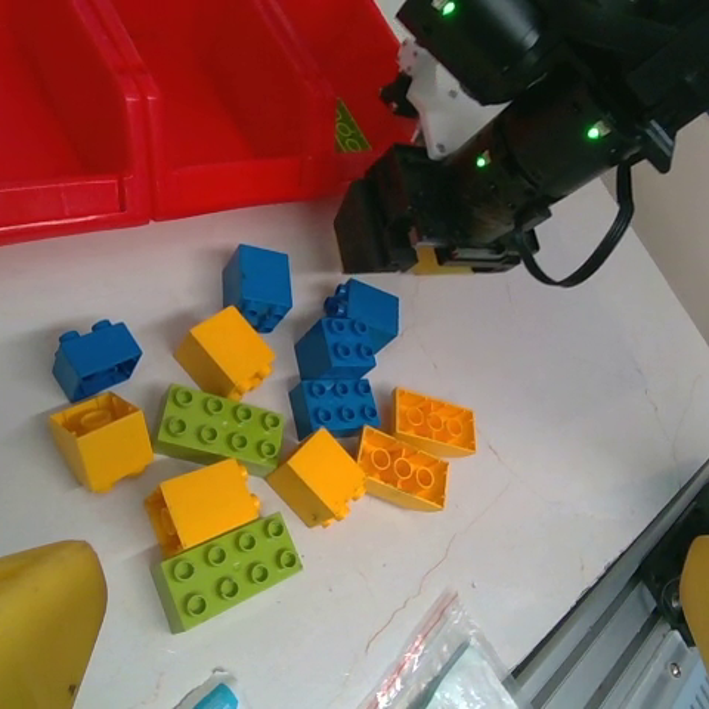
Taking rightward in the camera view as positive, is the sideways position of the yellow lego at 101,435 minus that of the gripper negative or positive?

Negative.

To slide the yellow lego at 101,435 to the nearest side edge of the photo, which way should it move, right or left?

Left.

As the camera sees it, are both 'the gripper isn't right of the blue brick at 96,361' and 'the blue brick at 96,361 isn't left of the gripper' true?

No.

Cropping away the upper part of the picture bit by bit, which of the yellow lego at 101,435 or the green lego at 201,582 is the last to remain?

The green lego.

